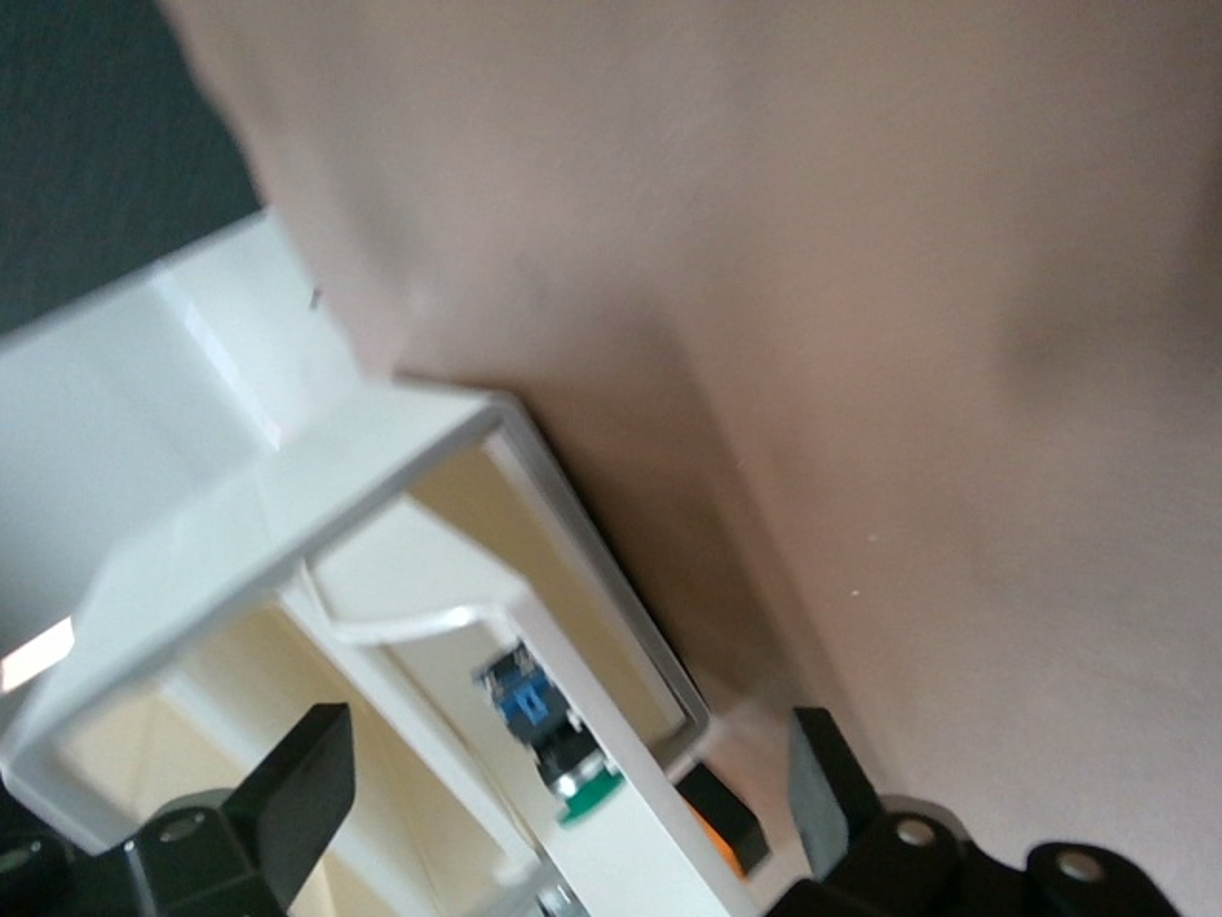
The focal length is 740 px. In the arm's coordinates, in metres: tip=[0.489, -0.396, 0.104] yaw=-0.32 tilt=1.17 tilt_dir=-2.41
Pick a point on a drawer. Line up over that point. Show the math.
Drawer: at (382, 633)
Going straight down, the gripper lands at: (885, 469)
Error right in the image ≈ -0.094 m
Error up in the image ≈ -0.090 m
Image right, in the arm's axes = (cos(yaw), sin(yaw)) = (cos(-0.32), sin(-0.32)) = (0.949, -0.315)
Image up, in the arm's axes = (-sin(yaw), cos(yaw)) = (0.315, 0.949)
Move = error right × image right + error up × image up = -0.094 × (0.949, -0.315) + (-0.090) × (0.315, 0.949) = (-0.118, -0.056) m
Goal = tip + move = (0.489, -0.396) + (-0.118, -0.056) = (0.371, -0.452) m
Distance to move = √((-0.118)² + (-0.056)²) = 0.131 m
Lined up before moving (within 0.02 m)? 0.131 ≥ 0.02, so no
